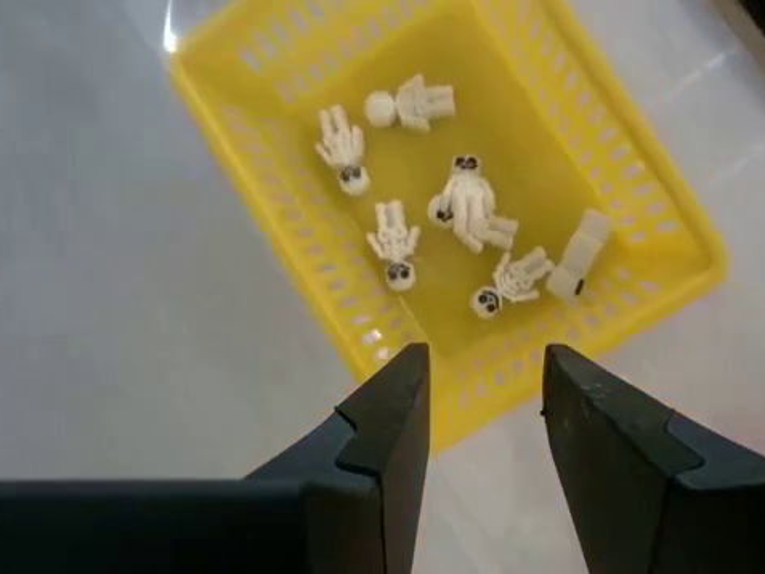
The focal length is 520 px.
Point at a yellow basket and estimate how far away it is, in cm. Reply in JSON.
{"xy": [260, 177], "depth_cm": 17.0}
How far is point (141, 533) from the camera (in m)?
0.034
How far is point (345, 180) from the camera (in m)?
0.205
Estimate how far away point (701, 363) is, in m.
0.205
